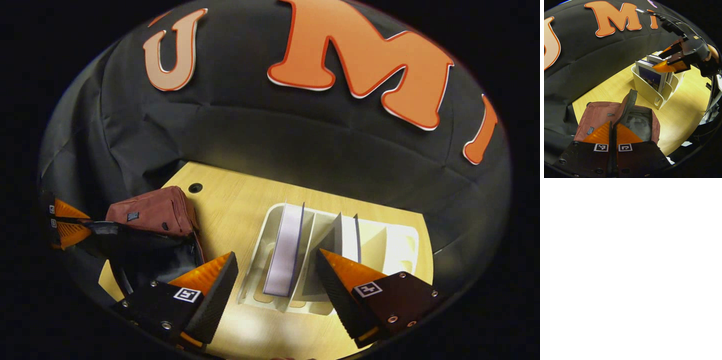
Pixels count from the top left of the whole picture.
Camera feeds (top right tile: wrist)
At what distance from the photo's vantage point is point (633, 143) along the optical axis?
0.070 meters

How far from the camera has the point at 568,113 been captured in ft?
1.425

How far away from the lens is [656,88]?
393 millimetres

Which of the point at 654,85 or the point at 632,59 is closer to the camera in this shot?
the point at 654,85

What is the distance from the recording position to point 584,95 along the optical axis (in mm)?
546

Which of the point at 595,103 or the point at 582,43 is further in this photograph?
the point at 595,103

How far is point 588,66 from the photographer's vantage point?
0.391 metres

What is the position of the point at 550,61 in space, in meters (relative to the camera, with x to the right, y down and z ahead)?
(-0.343, -0.150, 0.178)

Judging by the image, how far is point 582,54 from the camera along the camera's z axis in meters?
0.302

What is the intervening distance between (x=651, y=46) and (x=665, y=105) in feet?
2.057

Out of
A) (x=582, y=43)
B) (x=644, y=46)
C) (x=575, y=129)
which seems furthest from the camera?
(x=644, y=46)

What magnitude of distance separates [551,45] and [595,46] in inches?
9.14

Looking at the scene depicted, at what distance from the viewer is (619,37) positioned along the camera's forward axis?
1.284 ft

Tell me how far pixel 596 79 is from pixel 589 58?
20.7 cm

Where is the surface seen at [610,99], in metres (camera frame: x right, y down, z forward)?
(-0.148, 0.079, 0.511)

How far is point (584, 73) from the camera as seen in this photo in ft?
1.328

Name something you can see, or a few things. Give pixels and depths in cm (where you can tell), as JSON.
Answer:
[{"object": "books", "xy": [651, 77], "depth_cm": 37.2}, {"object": "maroon schoolbag", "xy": [598, 114]}, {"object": "rack", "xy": [650, 94], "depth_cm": 40.9}, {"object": "light wooden table", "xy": [682, 111]}]
